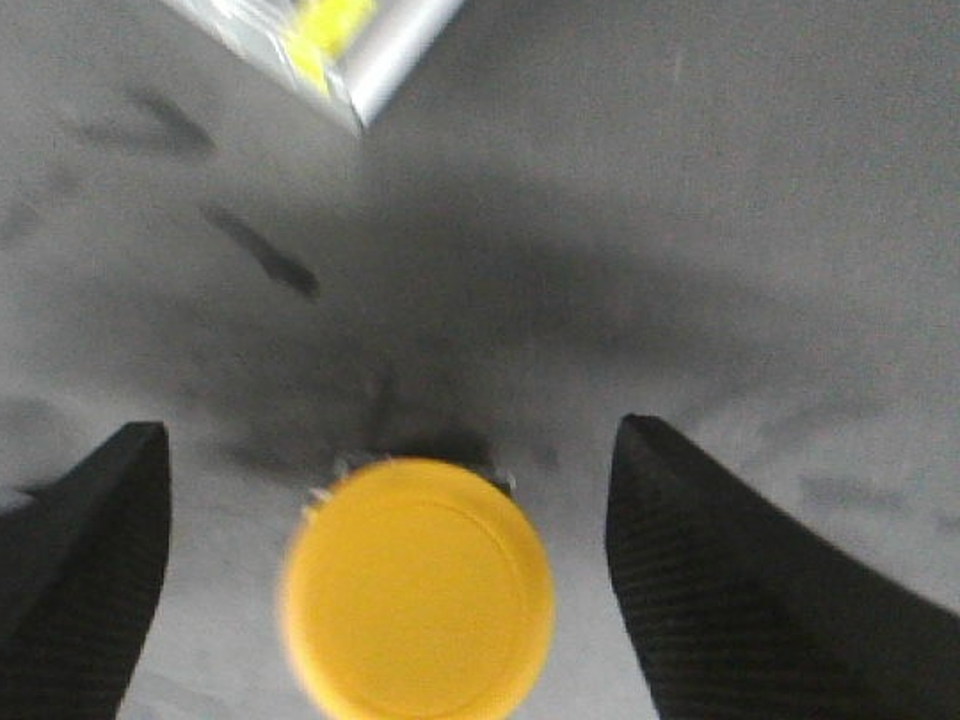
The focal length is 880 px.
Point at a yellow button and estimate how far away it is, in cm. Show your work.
Pixel: (416, 585)
Edges: (281, 589), (552, 589)
Size in pixels = 552 - 281 = 271 px
Actual size ≈ 3.9 cm
Distance from the camera = focal length * actual size / size in pixels = 880 * 3.9 / 271 = 12.7 cm
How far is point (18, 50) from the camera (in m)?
0.22
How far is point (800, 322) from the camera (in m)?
0.20
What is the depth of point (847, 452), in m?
0.20
